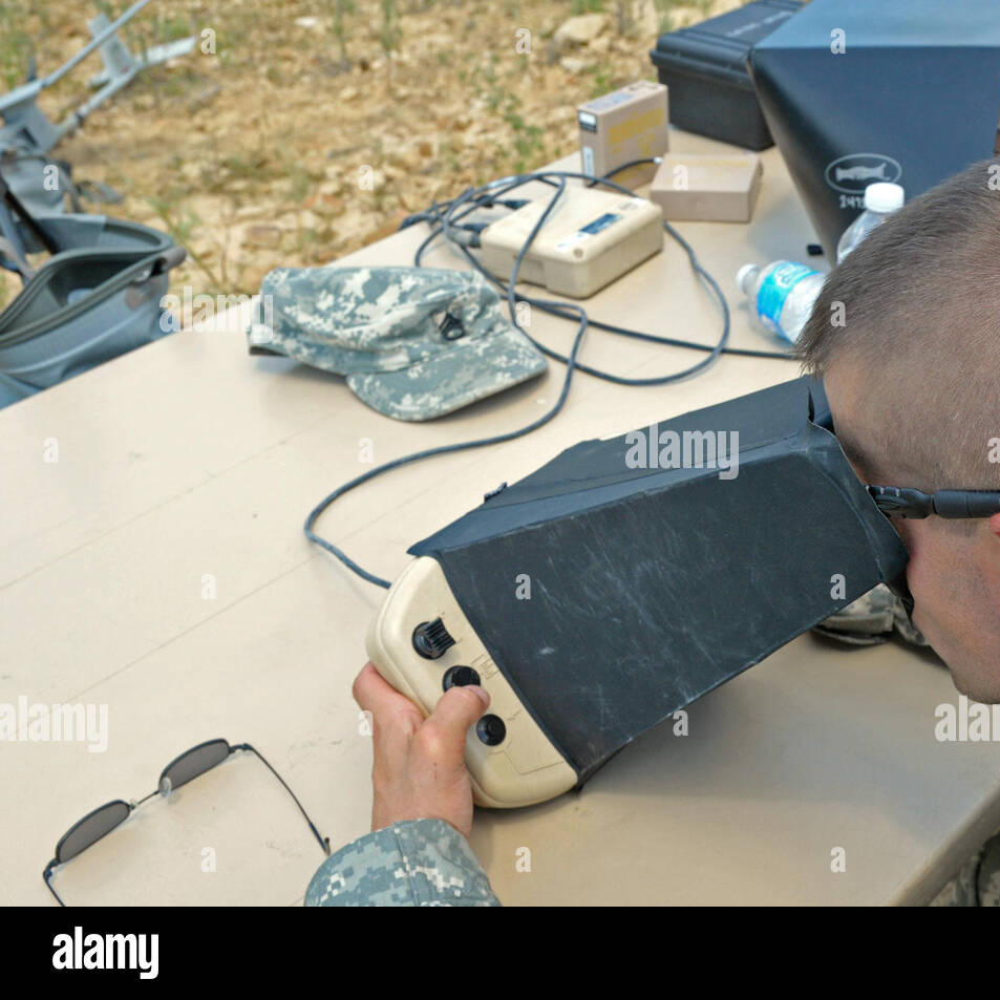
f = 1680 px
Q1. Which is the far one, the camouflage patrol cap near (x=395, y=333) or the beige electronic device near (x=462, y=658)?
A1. The camouflage patrol cap

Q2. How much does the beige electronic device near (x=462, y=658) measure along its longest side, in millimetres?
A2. 150 millimetres

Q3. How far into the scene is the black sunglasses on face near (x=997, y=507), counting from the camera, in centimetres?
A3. 81.5 centimetres

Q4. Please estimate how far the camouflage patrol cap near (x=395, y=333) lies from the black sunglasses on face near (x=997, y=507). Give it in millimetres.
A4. 631 millimetres

